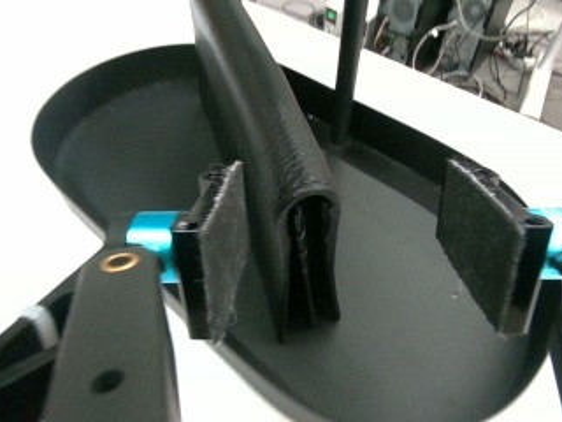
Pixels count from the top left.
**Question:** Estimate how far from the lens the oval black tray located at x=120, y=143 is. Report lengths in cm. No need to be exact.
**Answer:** Roughly 25 centimeters.

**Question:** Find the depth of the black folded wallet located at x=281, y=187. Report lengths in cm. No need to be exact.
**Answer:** Roughly 10 centimeters.

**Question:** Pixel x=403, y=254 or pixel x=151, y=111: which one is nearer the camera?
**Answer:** Pixel x=403, y=254.

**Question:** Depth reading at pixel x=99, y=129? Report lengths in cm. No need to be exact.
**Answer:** Roughly 26 centimeters.

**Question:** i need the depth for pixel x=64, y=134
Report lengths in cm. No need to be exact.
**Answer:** Roughly 25 centimeters.

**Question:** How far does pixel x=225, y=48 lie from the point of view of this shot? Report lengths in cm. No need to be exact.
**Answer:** Roughly 16 centimeters.

